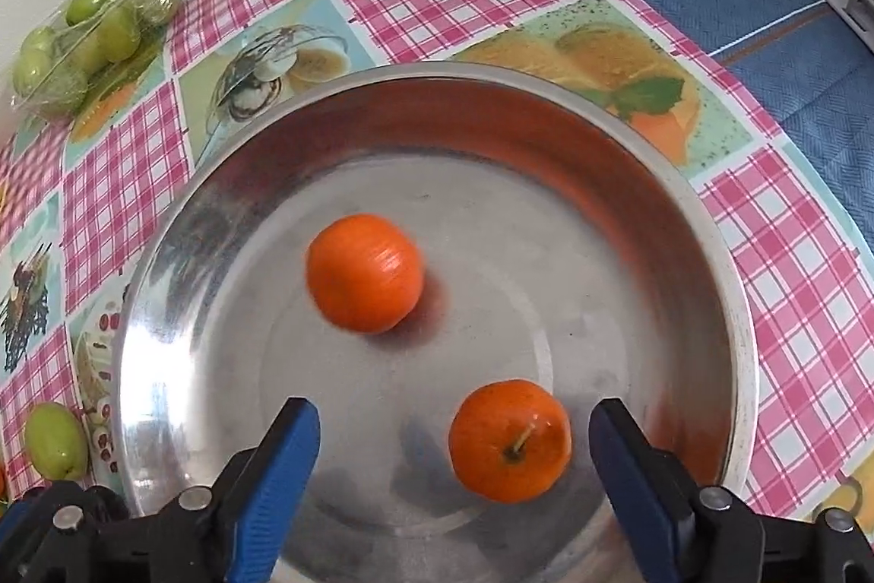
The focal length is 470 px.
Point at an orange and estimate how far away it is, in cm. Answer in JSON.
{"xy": [510, 432], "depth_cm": 12.2}
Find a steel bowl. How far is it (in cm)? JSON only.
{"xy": [581, 271], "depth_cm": 16.0}
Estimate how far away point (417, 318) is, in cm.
16.9
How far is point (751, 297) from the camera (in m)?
0.144
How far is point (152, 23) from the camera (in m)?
0.270
